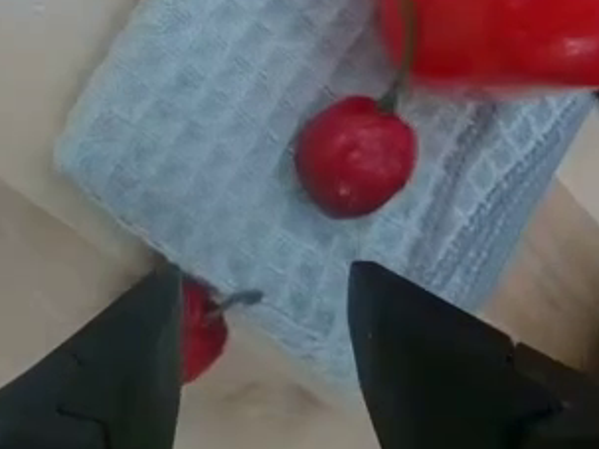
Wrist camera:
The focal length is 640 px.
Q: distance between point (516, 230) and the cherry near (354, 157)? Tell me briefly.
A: Just about 6.8cm.
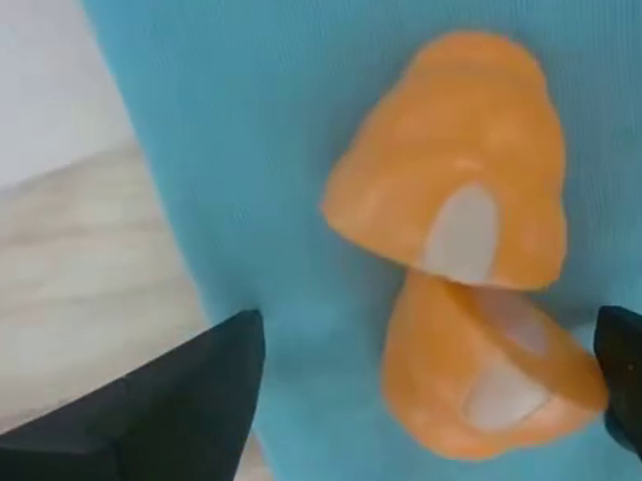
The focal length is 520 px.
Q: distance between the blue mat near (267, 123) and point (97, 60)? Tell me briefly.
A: Just about 4.0cm.
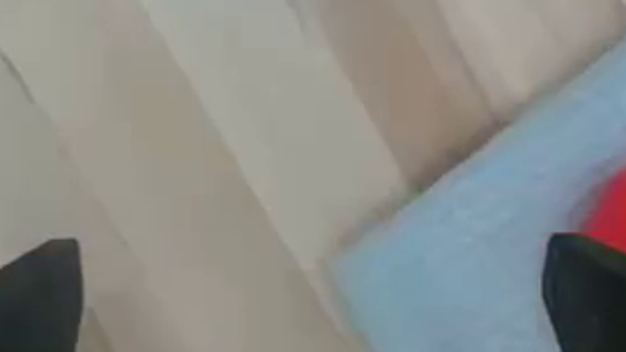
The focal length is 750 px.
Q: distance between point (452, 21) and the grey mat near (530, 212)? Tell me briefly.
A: Just about 6.4cm.
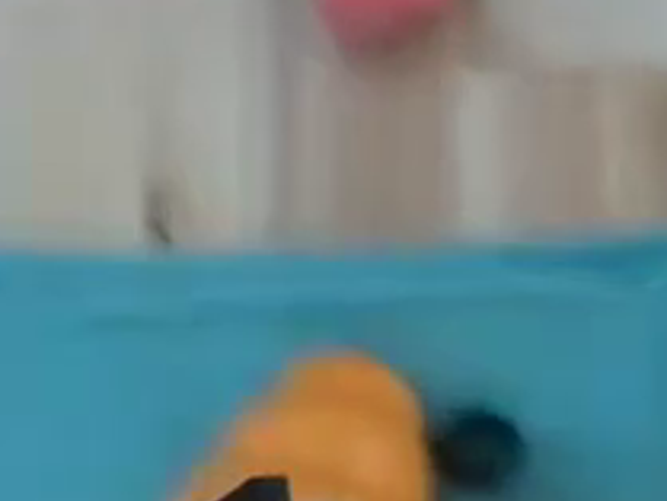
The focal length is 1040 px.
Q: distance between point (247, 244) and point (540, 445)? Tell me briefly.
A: Just about 6.8cm.
